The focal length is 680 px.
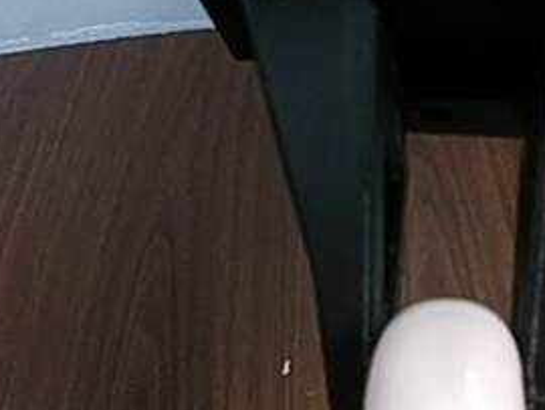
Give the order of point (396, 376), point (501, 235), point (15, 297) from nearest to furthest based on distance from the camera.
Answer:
1. point (396, 376)
2. point (501, 235)
3. point (15, 297)

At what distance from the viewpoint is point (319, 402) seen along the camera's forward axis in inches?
15.10

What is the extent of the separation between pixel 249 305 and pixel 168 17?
398 millimetres

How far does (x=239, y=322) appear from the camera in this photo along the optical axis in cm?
42.9

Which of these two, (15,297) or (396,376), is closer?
(396,376)

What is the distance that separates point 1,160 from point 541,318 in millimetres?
568

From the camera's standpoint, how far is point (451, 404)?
2.93 inches

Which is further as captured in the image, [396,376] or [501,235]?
[501,235]

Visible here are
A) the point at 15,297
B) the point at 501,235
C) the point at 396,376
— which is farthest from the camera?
the point at 15,297

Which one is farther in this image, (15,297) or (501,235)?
(15,297)

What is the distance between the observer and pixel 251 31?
9.8 cm

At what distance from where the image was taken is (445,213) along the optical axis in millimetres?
456

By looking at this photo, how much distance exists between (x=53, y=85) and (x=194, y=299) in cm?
30.5

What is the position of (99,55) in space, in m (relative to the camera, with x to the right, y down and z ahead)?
(-0.176, -0.144, 0.659)

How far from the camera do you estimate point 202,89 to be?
0.590 metres

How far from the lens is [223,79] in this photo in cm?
59.6

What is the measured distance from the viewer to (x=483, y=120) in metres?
0.132

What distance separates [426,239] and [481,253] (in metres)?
0.038

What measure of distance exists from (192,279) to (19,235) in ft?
0.518

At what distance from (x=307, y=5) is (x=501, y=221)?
1.248ft

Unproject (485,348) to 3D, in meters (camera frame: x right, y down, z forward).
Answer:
(0.025, 0.018, 0.079)

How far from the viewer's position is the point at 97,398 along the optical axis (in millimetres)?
411

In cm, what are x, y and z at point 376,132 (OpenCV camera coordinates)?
(1.5, -1.0, 9.5)
